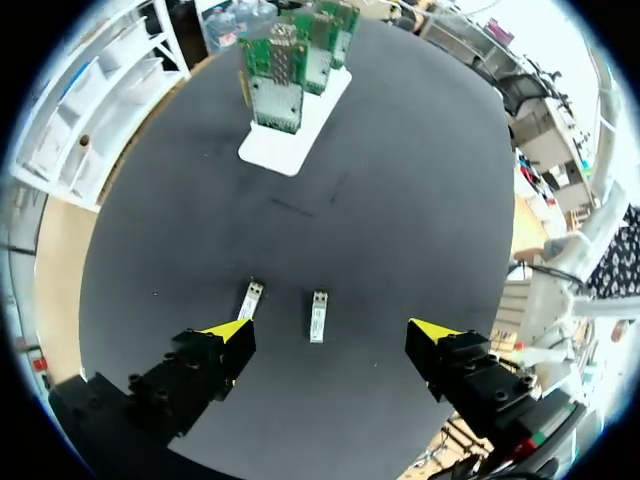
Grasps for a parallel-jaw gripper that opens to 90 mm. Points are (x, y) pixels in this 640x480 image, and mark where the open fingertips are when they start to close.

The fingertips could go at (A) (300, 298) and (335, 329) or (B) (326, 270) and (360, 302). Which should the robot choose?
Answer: A

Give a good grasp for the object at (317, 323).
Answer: [[300, 315], [333, 317]]

